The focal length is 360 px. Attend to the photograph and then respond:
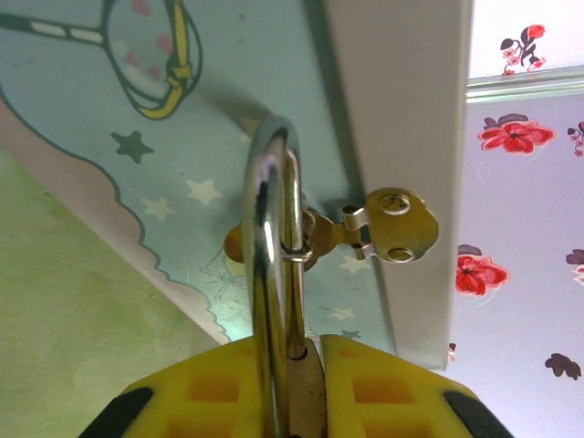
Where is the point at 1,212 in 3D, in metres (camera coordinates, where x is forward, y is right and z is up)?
(0.081, -0.066, 0.001)

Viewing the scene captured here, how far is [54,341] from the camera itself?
0.304 ft

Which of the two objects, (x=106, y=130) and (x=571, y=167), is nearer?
(x=106, y=130)

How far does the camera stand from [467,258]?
2.035 feet

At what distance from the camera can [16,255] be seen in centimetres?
8.4

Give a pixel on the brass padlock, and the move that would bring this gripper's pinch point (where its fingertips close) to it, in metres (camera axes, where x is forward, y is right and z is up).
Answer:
[308, 392], offset (-0.031, 0.002, -0.002)

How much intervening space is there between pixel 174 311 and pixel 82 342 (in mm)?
38

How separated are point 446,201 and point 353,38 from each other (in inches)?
1.25

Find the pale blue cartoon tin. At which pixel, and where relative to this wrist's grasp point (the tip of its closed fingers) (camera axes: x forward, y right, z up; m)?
(137, 137), offset (-0.034, -0.028, 0.044)

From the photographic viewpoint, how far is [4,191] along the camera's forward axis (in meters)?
0.08

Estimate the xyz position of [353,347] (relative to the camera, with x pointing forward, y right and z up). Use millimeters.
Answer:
(82, 14, -29)

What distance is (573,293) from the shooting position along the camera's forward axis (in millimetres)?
550

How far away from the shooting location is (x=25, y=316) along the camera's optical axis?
0.282ft

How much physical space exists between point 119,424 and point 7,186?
6.2 cm

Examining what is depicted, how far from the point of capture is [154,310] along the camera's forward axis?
12.5cm

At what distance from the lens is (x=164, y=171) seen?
67 millimetres

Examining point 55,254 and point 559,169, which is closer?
point 55,254

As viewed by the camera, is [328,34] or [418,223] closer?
[328,34]

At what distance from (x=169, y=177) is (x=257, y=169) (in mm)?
25
